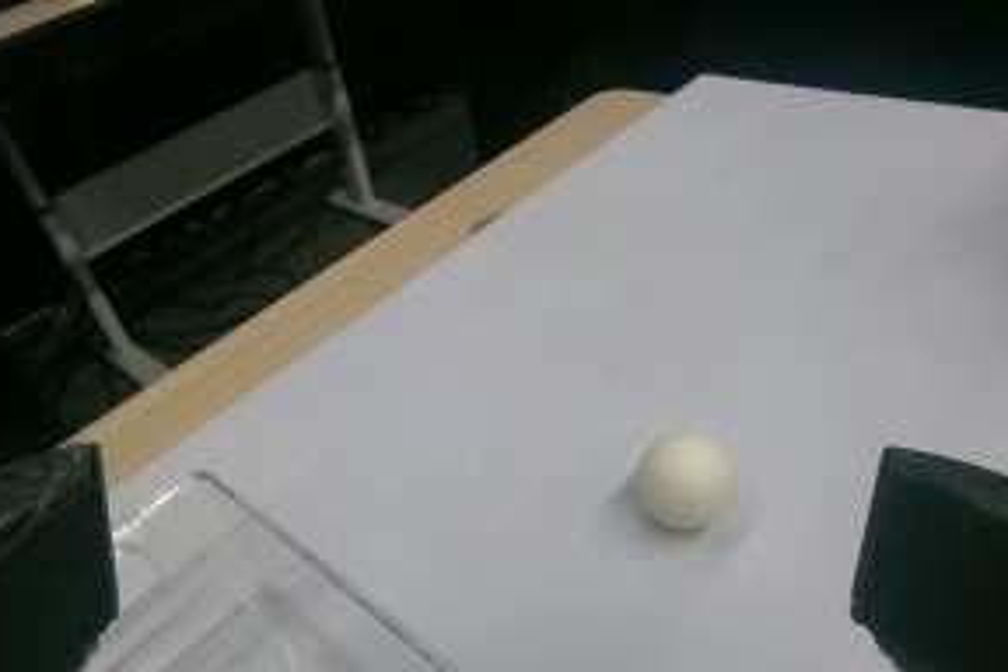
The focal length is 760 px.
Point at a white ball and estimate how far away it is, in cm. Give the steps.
Pixel: (687, 470)
Endpoints: (651, 515), (718, 448)
Size in the image = √((718 - 651)² + (515 - 448)²) = 95 px
True size ≈ 3.8 cm
Distance = focal length · true size / size in the image = 760 · 3.8 / 95 = 30.4 cm
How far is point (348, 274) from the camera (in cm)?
56.9
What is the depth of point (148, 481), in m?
0.421
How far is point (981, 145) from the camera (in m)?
0.492
